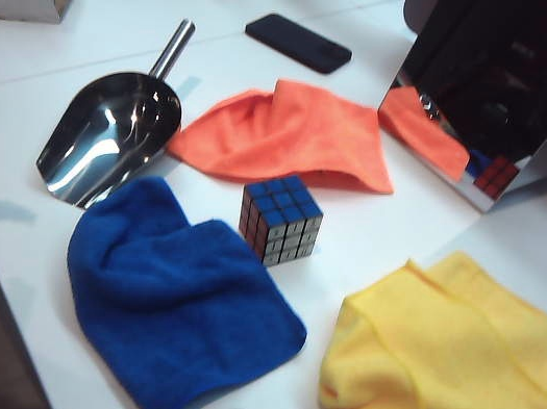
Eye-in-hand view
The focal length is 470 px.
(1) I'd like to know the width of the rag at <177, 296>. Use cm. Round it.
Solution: Just about 15 centimeters.
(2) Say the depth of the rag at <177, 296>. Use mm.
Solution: Looks like 390 millimeters.
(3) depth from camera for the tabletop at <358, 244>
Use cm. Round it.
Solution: I'd estimate 49 centimeters.
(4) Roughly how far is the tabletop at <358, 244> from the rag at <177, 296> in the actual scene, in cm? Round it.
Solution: About 20 centimeters apart.
